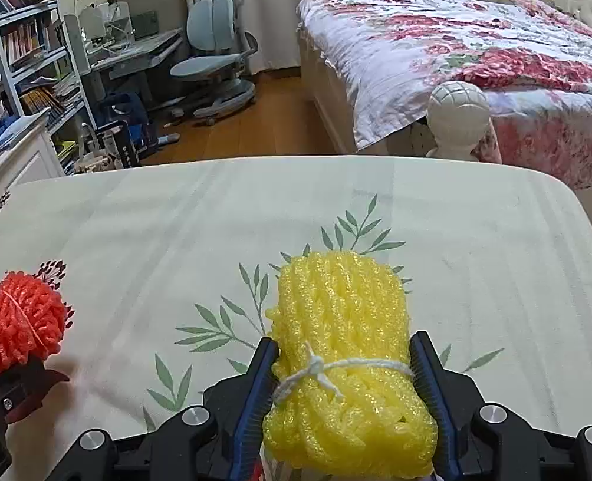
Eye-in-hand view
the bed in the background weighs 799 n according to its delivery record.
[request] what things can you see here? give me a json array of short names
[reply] ["yellow foam net bundle", "red foam net bundle", "black gripper fingers", "table with leaf-print cover", "bed with floral bedding", "desk chair", "desk", "bookshelf", "books", "wooden floor"]
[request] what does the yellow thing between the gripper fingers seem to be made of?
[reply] it looks like soft foam netting.
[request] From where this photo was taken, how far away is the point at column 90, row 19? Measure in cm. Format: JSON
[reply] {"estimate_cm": 159.5}
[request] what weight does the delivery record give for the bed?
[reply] the delivery record gives it as 799 n.
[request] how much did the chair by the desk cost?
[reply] i can't tell its price from a photo.
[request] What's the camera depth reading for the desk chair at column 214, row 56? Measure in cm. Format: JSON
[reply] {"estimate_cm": 218.2}
